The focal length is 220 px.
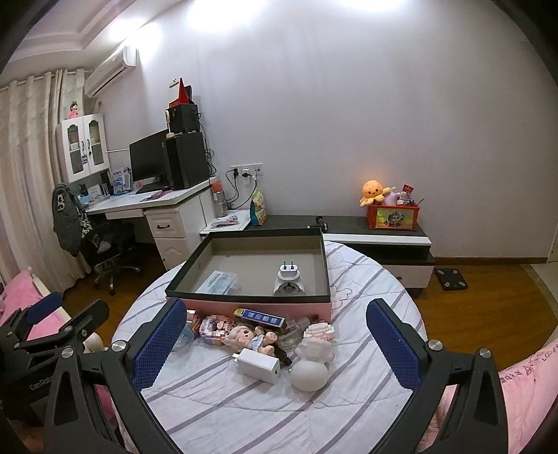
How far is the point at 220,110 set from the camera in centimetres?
132.9

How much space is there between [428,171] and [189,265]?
5.066 ft

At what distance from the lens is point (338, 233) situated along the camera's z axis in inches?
48.91

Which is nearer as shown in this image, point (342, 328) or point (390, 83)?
point (342, 328)

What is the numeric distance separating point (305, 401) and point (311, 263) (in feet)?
0.994

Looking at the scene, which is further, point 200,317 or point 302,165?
point 302,165

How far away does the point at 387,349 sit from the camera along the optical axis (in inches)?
3.08

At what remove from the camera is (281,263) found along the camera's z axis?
1.564 ft

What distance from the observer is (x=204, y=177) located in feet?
4.800

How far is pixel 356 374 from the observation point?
0.223 m

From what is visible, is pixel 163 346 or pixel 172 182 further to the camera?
pixel 172 182

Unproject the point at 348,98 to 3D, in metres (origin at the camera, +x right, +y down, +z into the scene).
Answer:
(0.474, -0.909, 1.108)

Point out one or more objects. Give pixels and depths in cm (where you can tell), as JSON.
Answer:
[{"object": "shallow pink box", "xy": [209, 307], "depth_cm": 32.9}, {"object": "doll", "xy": [249, 337], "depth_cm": 27.4}, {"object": "white plug adapter", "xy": [289, 279], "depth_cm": 35.1}, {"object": "white charger", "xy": [258, 365], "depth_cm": 22.7}, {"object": "clear packet", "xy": [218, 282]}]

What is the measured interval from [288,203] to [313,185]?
0.740 ft

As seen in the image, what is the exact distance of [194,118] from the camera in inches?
49.94

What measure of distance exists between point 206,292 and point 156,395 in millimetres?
201

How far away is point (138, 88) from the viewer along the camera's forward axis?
1.338m

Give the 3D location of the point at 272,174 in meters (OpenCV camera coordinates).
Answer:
(-0.016, -0.459, 1.475)
